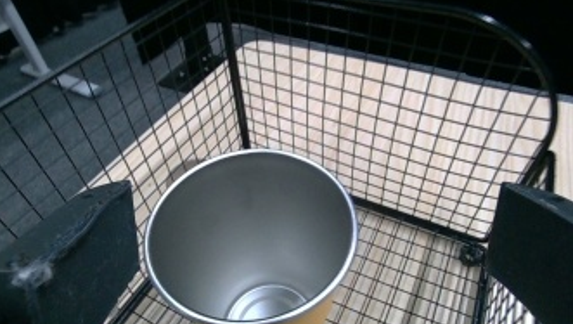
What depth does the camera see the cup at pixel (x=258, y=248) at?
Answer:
226 mm
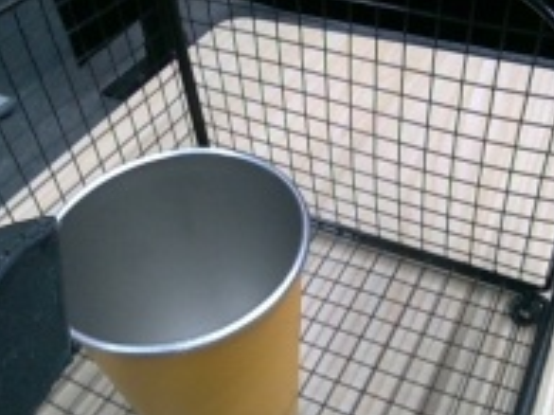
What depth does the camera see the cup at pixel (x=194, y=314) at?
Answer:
270 mm
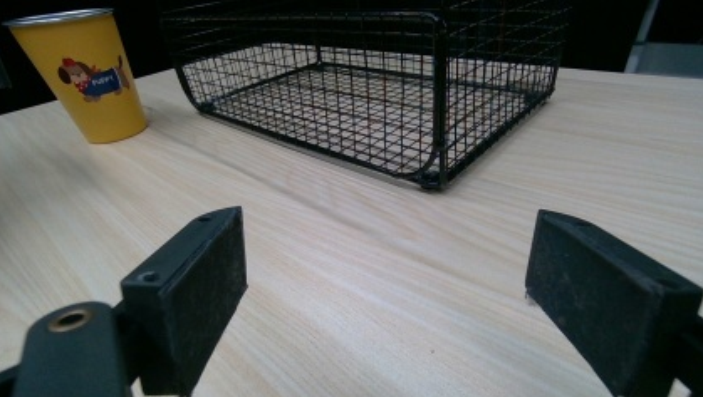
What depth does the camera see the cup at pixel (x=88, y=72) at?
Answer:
330 mm
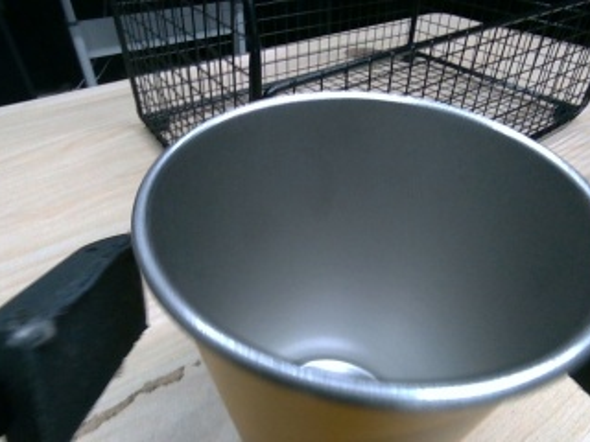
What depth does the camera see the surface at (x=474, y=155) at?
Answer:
103 mm
